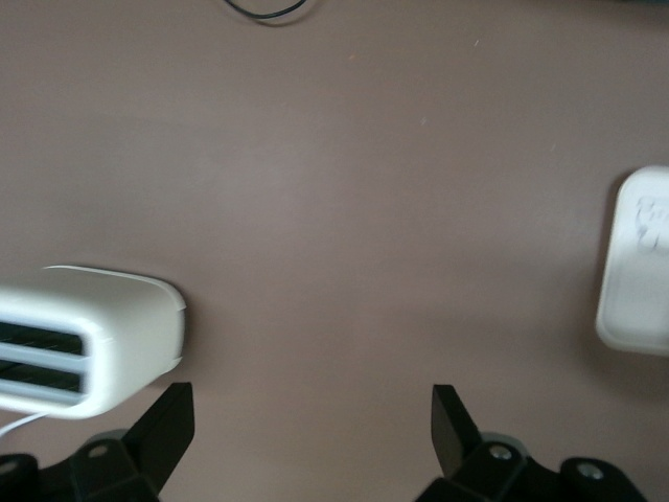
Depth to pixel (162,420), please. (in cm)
13 cm
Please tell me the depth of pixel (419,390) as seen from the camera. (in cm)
54 cm
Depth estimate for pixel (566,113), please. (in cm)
50 cm
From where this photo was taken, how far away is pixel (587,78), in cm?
49 cm
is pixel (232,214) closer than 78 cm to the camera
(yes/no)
yes
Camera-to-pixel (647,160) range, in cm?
49 cm
